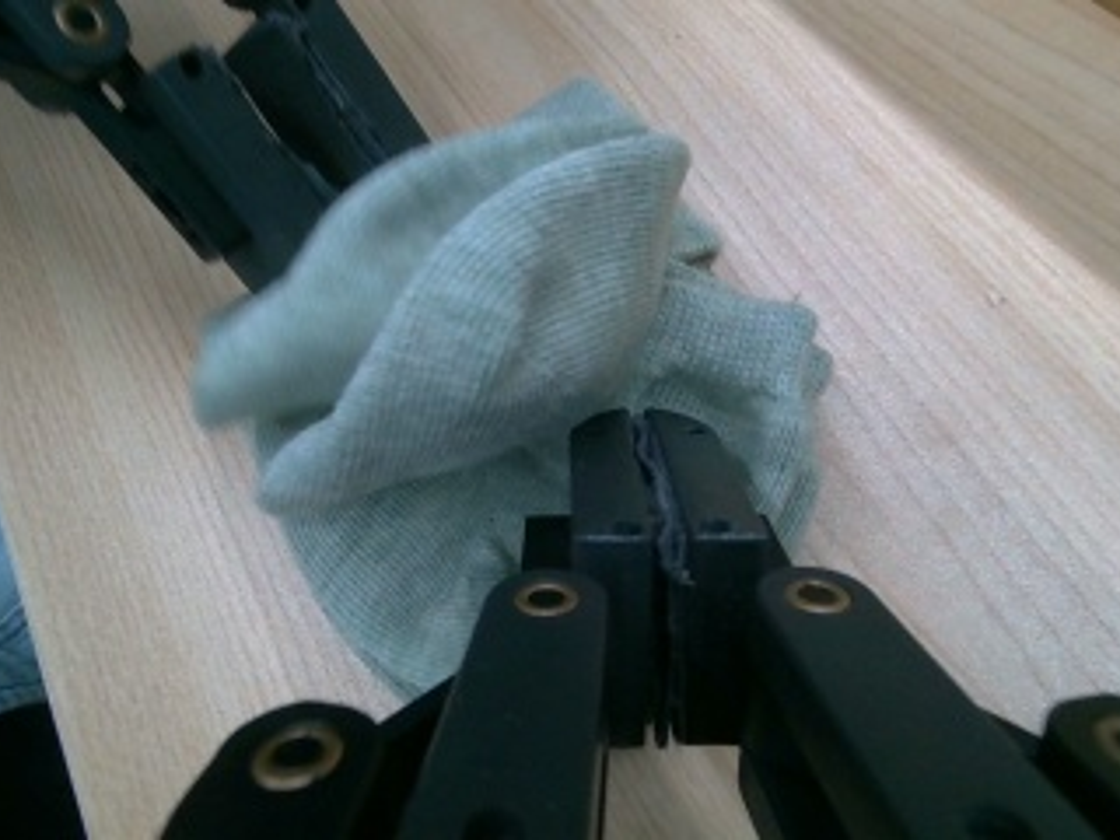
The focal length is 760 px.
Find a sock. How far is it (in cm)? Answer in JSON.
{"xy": [498, 299], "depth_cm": 7.6}
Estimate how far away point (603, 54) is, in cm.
15.3
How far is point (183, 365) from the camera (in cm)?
13.8
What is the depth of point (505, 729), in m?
0.050
